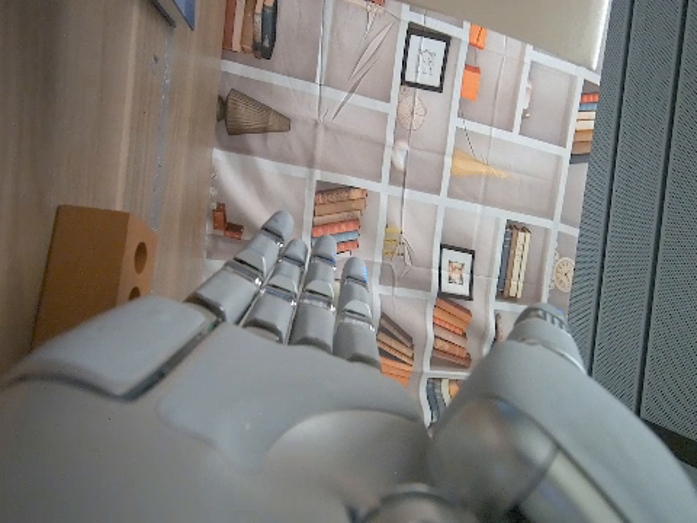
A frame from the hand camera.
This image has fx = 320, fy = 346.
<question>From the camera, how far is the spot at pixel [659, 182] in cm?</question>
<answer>127.2 cm.</answer>
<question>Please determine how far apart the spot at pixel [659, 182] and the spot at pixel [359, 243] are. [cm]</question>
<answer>132.2 cm.</answer>
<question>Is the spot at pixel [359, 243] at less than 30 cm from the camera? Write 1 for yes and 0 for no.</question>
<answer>0</answer>
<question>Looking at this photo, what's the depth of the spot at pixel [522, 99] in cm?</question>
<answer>75.1 cm.</answer>
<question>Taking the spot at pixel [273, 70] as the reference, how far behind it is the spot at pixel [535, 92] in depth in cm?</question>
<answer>14.4 cm.</answer>
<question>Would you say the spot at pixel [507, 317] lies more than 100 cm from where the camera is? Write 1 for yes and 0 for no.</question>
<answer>0</answer>
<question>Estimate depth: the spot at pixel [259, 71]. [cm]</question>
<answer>60.8 cm.</answer>
